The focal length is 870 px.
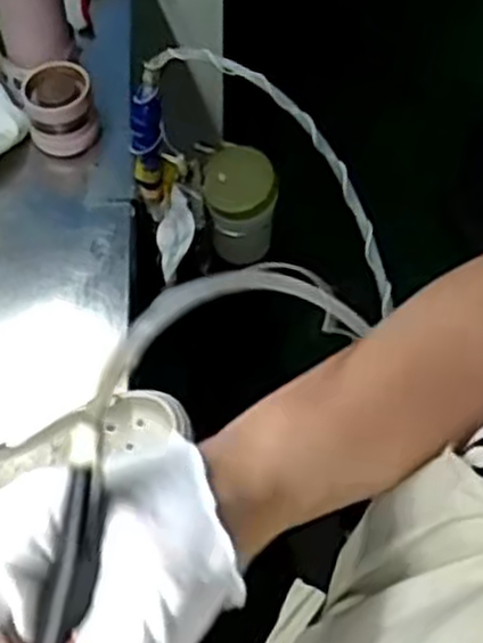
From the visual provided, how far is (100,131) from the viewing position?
2.831ft

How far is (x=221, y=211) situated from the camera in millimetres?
885

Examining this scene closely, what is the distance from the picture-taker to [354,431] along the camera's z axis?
32.9cm

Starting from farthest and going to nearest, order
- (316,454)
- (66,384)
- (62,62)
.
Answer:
(62,62), (66,384), (316,454)

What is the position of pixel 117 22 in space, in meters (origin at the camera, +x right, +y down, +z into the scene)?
(-0.143, -0.346, 0.971)

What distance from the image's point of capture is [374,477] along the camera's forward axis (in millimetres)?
334

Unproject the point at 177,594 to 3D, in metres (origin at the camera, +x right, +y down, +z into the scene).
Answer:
(-0.019, 0.077, 0.259)

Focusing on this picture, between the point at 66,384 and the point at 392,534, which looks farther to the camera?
the point at 66,384

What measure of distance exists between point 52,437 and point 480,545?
1.488 feet

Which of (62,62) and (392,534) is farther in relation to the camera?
(62,62)

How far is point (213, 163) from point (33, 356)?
28.0 centimetres

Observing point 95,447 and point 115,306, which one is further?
point 115,306

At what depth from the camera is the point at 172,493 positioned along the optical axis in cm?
28.0

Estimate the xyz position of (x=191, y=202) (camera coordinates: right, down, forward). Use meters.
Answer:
(-0.051, -0.123, 0.887)

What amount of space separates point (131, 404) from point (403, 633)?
0.406 metres

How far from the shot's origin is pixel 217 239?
938 mm

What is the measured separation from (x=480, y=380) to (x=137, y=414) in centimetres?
38.3

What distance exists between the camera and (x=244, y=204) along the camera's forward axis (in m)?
0.878

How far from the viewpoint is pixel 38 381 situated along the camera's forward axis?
28.88 inches

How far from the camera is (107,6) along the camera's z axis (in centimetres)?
96.2

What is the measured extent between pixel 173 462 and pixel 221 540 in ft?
0.102

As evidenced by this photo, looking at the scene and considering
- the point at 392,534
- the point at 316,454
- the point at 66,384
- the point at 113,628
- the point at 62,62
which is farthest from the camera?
the point at 62,62

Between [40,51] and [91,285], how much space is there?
0.790 feet
